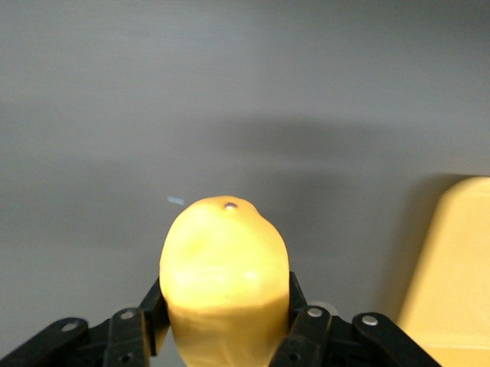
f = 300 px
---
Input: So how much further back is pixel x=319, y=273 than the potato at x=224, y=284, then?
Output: 8.7 inches
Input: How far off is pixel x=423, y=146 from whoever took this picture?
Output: 11.4 inches
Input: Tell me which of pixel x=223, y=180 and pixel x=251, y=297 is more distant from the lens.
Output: pixel x=223, y=180
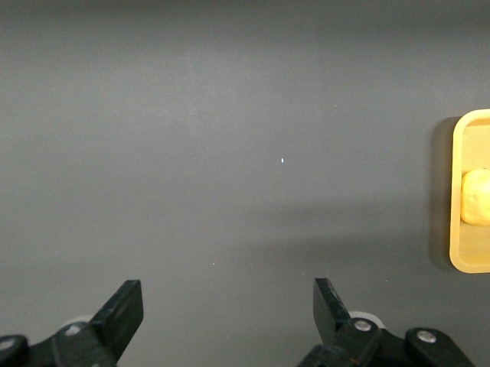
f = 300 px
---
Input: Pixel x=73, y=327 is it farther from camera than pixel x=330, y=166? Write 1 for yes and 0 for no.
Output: 0
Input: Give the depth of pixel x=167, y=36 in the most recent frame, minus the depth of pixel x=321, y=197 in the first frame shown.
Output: 6.6 inches
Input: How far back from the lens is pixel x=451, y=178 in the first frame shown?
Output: 11.9 inches
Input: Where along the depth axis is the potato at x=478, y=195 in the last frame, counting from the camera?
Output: 18.0 inches
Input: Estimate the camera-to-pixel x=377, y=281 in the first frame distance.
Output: 13.6 inches
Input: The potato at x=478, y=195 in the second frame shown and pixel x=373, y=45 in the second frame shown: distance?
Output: 11.3 inches
